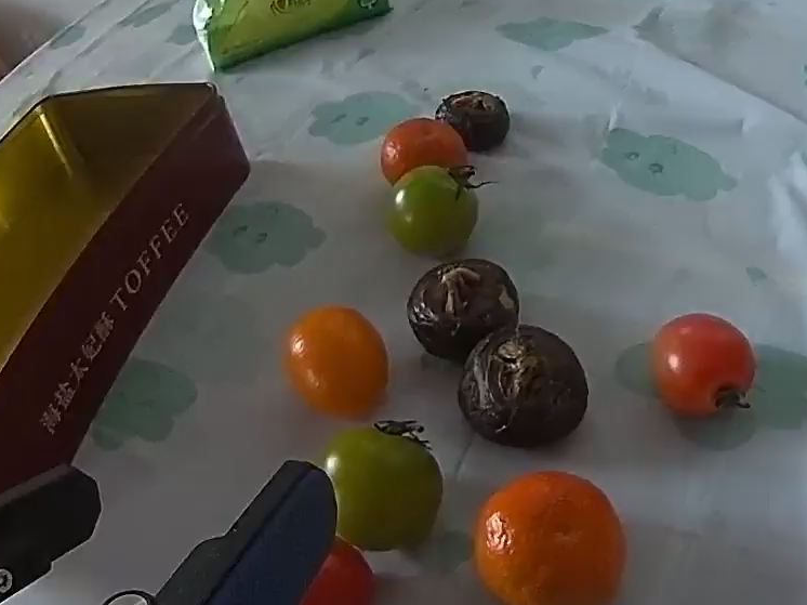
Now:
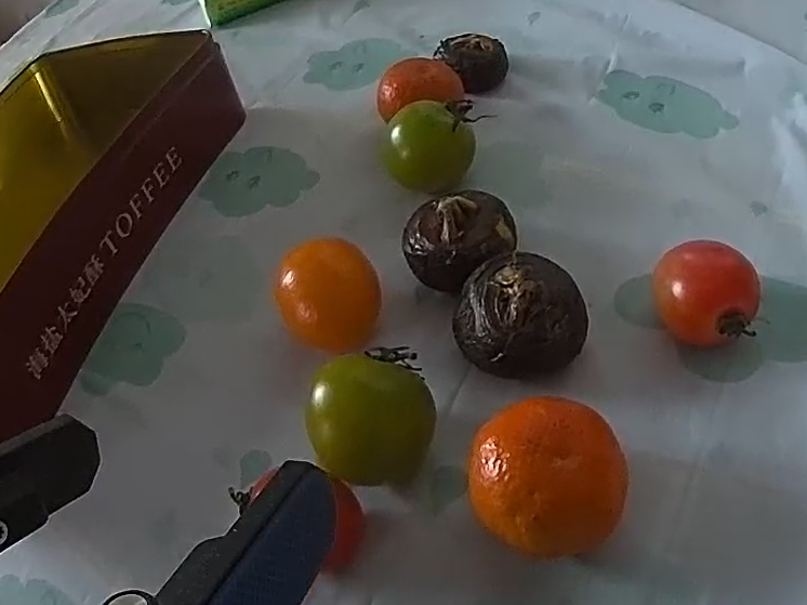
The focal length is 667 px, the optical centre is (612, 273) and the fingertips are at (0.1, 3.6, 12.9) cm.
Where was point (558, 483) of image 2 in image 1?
[561, 557]
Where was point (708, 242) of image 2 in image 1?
[704, 317]
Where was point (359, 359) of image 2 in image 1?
[369, 431]
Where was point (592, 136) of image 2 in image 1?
[593, 200]
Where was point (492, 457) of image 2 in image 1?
[498, 532]
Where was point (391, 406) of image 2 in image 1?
[400, 478]
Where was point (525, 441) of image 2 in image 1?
[529, 517]
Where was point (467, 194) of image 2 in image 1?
[471, 263]
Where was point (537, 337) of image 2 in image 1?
[539, 410]
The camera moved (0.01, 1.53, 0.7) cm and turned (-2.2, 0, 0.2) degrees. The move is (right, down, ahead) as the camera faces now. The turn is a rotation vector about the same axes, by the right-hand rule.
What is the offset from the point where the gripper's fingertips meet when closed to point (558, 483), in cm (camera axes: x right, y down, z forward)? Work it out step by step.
Same point in image 1: (561, 557)
Lens distortion: too large to triangulate
Depth by eye ≈ 14.8 cm
Right of the camera = (x − centre x) × depth / focal length = (558 − 612) × 14.8 / 667 = -1.2 cm
Down from the camera = (y − centre y) × depth / focal length = (483 − 273) × 14.8 / 667 = 4.7 cm
Offset = (right, down, depth) − fingertips = (-1.2, 4.7, 14.8) − (0.1, 3.6, 12.9) = (-1.3, 1.1, 1.9) cm
Would the fingertips close on that exact spot? no
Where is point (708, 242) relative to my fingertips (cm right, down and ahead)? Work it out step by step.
Same point in image 1: (704, 317)
Lens distortion: small
Without the rotation = (704, 317) rotated by (2.2, 0, -0.2) degrees = (704, 291)
Shift in y = 291 − 242 = 49 px
Pixels from centre = 291 − 273 = 18 px
Depth = (focal length × move down − pixels from centre × move ahead) / shift = (667 × 1.53 − 18 × 0.7) / 49 = (1020.51 − 12.6) / 49 = 1007.91 / 49 = 20.6 cm
Right of the camera = (x − centre x) × depth / focal length = (708 − 612) × 20.6 / 667 = 3.0 cm
Down from the camera = (y − centre y) × depth / focal length = (242 − 273) × 20.6 / 667 = -1.0 cm
Offset = (right, down, depth) − fingertips = (3.0, -1.0, 20.6) − (0.1, 3.6, 12.9) = (2.9, -4.6, 7.7) cm
Would the fingertips close on that exact spot? no
